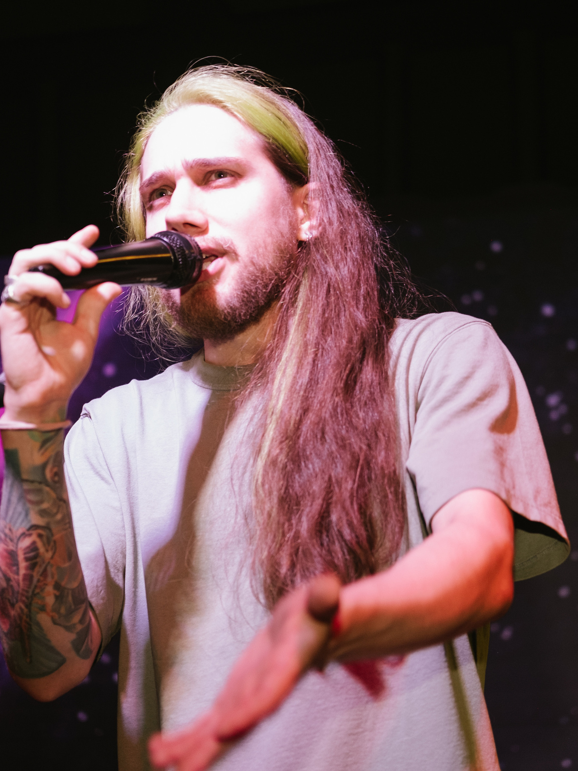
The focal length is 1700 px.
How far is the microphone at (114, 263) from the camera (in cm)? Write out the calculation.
Edge pixels: (32, 270), (201, 267)
True span across the view: about 14.3 cm
Span in the image = sqrt((201 - 32)^2 + (270 - 267)^2) = 169 px
Distance from the camera = focal length * true span / span in the image = 1700 * 14.3 / 169 = 143.8 cm
